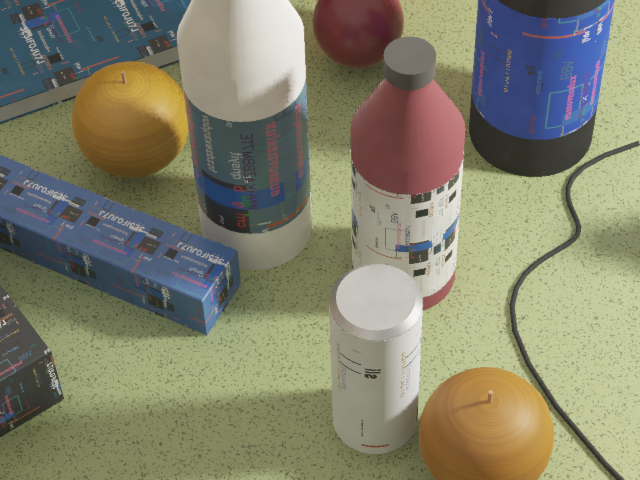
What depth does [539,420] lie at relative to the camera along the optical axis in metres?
0.97

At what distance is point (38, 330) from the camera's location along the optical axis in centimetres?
109.3

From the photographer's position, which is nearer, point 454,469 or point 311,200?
point 454,469

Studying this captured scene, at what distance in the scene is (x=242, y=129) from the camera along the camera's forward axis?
1005 mm

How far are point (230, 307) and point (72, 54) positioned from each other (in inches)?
9.78

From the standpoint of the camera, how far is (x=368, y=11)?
3.868ft

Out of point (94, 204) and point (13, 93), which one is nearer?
point (94, 204)

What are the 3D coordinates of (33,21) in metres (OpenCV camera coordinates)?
(-0.214, -0.163, 1.241)

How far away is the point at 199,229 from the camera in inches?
44.92

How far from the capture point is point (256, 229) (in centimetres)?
108.4

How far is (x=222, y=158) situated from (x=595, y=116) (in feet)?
0.93

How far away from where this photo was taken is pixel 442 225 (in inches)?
40.62

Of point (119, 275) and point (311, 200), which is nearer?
point (119, 275)

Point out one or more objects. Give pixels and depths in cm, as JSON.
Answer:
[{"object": "bottle", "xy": [408, 172], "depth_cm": 97.9}]

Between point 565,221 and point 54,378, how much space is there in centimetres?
36.2

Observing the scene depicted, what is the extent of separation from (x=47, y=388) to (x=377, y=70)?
35.8cm

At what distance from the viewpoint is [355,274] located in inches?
37.35

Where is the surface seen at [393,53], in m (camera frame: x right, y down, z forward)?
(0.042, -0.107, 0.951)
